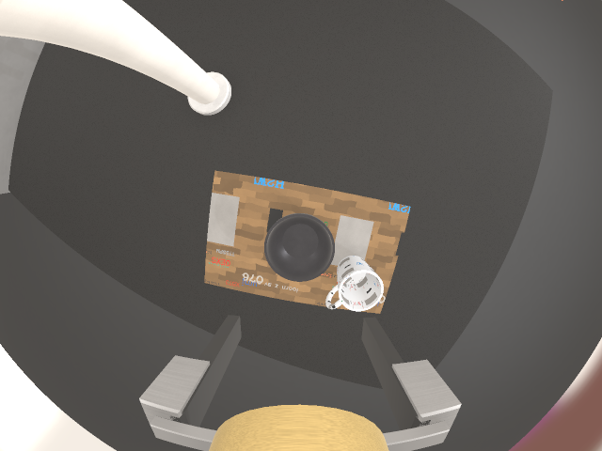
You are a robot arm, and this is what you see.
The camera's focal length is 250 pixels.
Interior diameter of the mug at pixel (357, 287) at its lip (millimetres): 70
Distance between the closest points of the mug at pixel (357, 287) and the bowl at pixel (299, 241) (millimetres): 24
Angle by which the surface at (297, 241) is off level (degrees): 0
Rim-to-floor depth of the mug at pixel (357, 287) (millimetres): 92
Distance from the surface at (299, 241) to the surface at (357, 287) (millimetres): 149
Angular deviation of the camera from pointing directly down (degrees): 12
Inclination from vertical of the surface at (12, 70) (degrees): 0
